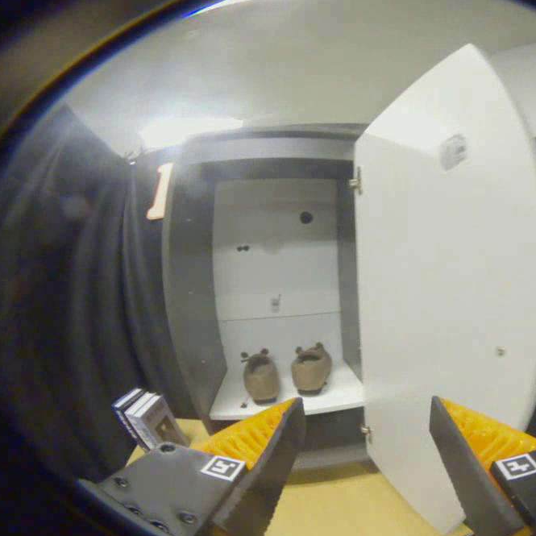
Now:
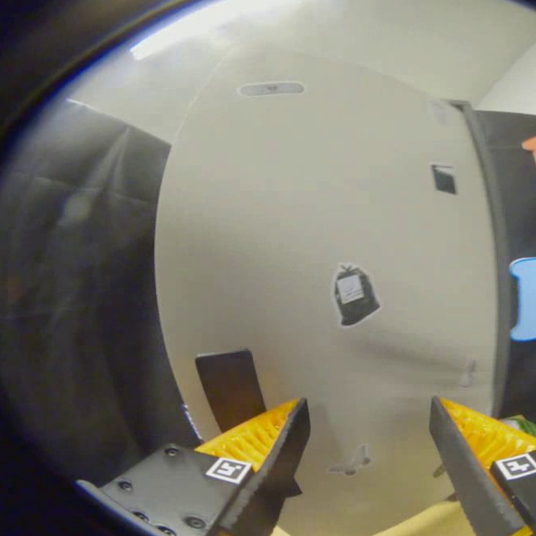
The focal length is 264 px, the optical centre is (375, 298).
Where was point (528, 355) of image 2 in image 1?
hidden
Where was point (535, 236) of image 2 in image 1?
hidden
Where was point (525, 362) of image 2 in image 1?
hidden
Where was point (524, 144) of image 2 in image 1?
hidden
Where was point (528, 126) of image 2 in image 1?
hidden
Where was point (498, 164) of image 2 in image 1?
hidden
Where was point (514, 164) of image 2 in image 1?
hidden
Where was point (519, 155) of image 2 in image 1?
hidden
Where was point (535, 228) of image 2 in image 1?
hidden
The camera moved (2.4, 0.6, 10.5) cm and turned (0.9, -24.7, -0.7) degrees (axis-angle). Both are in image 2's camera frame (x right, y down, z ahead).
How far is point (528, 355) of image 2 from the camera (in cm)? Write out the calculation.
In image 1: hidden, so can't triangulate
Depth by eye ≈ 80.1 cm
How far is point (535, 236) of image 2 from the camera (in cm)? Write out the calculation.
In image 1: hidden, so can't triangulate
Depth by eye ≈ 73.2 cm
